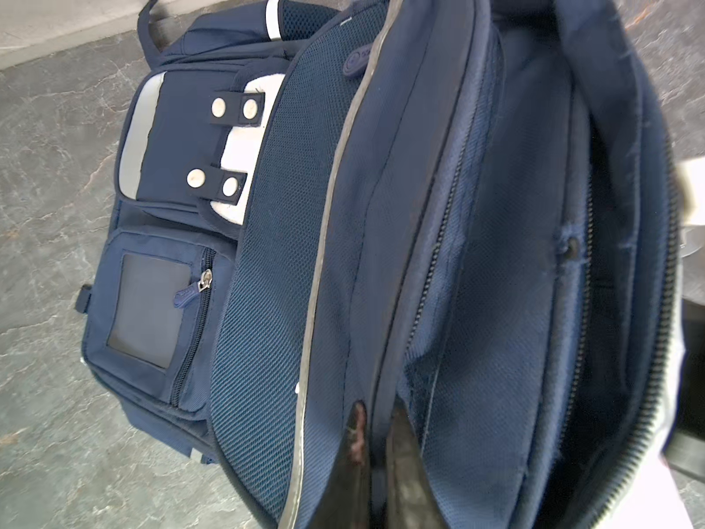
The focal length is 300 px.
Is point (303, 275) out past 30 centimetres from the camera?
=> no
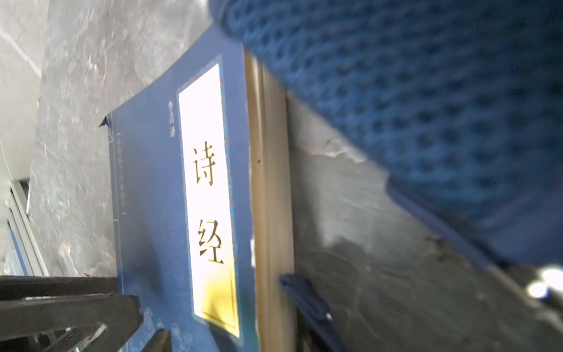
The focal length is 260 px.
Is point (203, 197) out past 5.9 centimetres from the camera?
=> yes
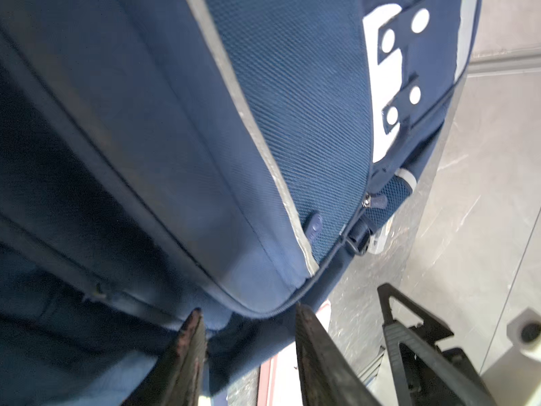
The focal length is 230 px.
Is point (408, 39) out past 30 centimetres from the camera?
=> no
